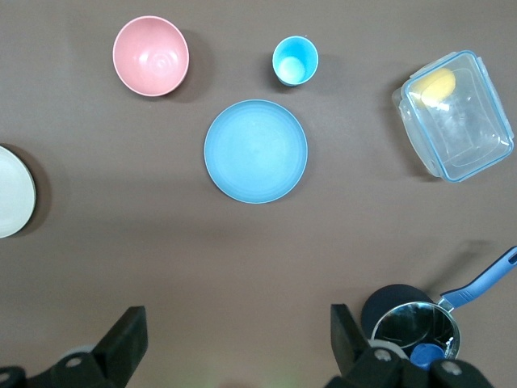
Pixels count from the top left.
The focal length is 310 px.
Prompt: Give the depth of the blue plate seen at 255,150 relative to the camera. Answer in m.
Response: 0.620

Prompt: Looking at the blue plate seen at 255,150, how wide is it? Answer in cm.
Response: 20.2

